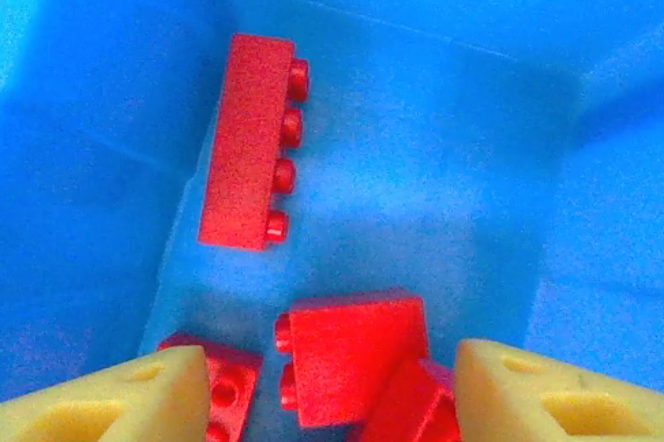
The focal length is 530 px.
**Which direction along each gripper axis, and how far, to get the fingertips on the bin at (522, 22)?**
right: 6.1cm, up: 4.2cm, forward: 10.0cm

**Left of the end effector or right of it, where's the red lego at (265, 77)?**
left

**How far must the jaws travel forward to reach the level of the red lego at (265, 77)?**
about 8.7cm

**How much higher or lower than the tool line is the red lego at (265, 77), as seen by the wrist camera?**
up: 2.8cm

